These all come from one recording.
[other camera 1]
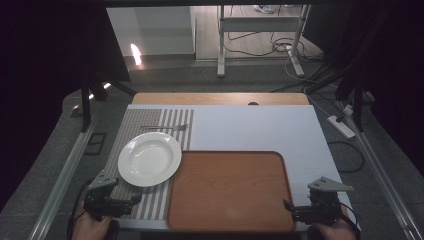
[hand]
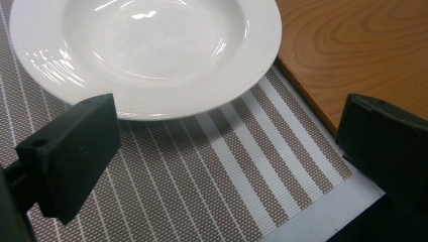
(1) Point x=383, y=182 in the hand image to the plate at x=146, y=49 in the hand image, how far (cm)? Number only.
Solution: 19.2
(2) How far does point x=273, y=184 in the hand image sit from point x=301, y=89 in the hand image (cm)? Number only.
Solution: 9.0
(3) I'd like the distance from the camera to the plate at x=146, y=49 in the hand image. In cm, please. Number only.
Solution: 19.9
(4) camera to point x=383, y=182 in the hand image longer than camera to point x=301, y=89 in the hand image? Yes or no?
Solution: no
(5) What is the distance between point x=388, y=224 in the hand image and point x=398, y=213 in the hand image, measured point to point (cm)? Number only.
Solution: 1.3
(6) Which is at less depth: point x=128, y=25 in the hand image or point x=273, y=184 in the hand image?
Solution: point x=273, y=184 in the hand image
